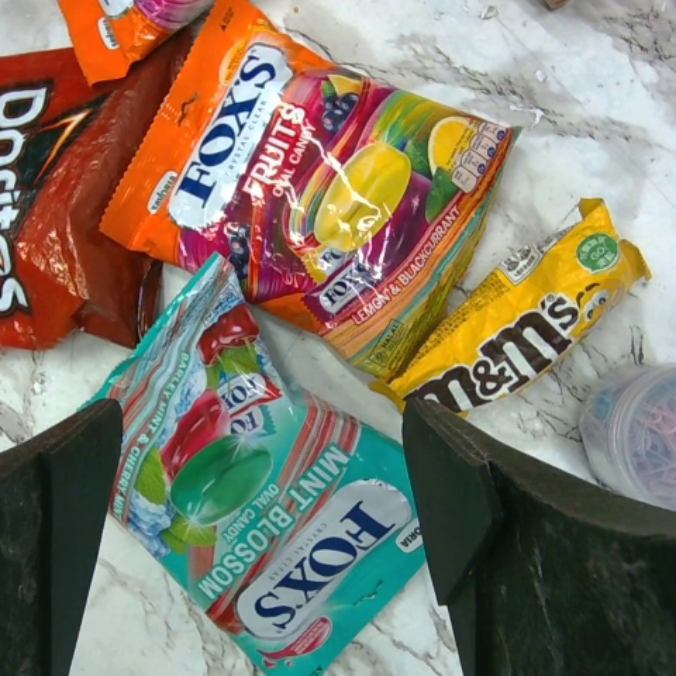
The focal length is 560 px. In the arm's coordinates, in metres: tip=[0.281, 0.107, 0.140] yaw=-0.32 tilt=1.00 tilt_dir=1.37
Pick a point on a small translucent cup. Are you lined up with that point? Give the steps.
Small translucent cup: pixel (665, 438)
Spot straight below the gripper: (302, 404)
Gap right in the image ≈ 0.138 m
Gap up in the image ≈ -0.013 m
Image right, in the arm's axes = (cos(yaw), sin(yaw)) = (cos(-0.32), sin(-0.32)) = (0.949, -0.315)
Image up, in the arm's axes = (-sin(yaw), cos(yaw)) = (0.315, 0.949)
Move = gap right × image right + gap up × image up = 0.138 × (0.949, -0.315) + (-0.013) × (0.315, 0.949) = (0.127, -0.056) m
Goal = tip + move = (0.281, 0.107) + (0.127, -0.056) = (0.408, 0.051) m
Distance to move = √(0.127² + (-0.056)²) = 0.139 m
Lined up (within 0.02 m)? 0.139 ≥ 0.02, so no
